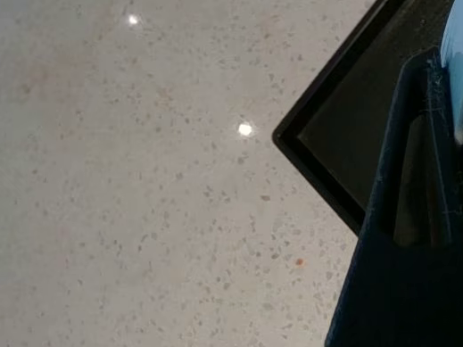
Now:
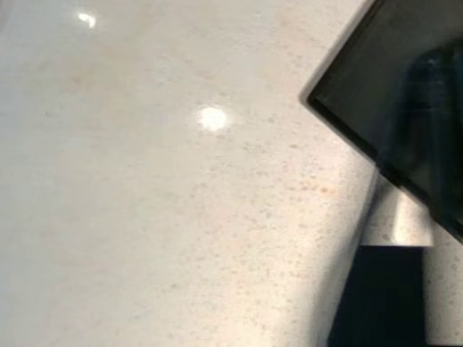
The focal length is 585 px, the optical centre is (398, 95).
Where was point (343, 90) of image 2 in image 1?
[333, 129]
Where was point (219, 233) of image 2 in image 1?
[164, 301]
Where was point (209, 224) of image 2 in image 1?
[154, 287]
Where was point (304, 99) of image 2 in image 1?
[281, 137]
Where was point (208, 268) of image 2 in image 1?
[147, 344]
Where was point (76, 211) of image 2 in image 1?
[8, 250]
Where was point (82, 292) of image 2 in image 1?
out of view
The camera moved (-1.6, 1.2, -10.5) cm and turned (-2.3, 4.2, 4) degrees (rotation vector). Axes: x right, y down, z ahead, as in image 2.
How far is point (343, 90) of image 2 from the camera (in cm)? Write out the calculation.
In image 1: (333, 129)
Lens distortion: small
With the camera's turn undone = (333, 129) rotated by (2.3, -4.2, -4) degrees = (291, 112)
Disparity in x = 291 − 343 = -52 px
Pixels from centre = 291 − 398 = -107 px
Depth = (focal length × move right − pixels from centre × move ahead) / disparity = (585 × (-1.6) − (-107) × (-10.5)) / (-52) = (-936 − 1123.5) / (-52) = -2059.5 / (-52) = 39.6 cm
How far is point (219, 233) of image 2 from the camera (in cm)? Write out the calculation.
In image 1: (164, 301)
Lens distortion: small
With the camera's turn undone = (164, 301) rotated by (2.3, -4.2, -4) degrees = (131, 299)
Disparity in x = 131 − 219 = -88 px
Pixels from centre = 131 − 398 = -267 px
Depth = (focal length × move right − pixels from centre × move ahead) / disparity = (585 × (-1.6) − (-267) × (-10.5)) / (-88) = (-936 − 2803.5) / (-88) = -3739.5 / (-88) = 42.5 cm
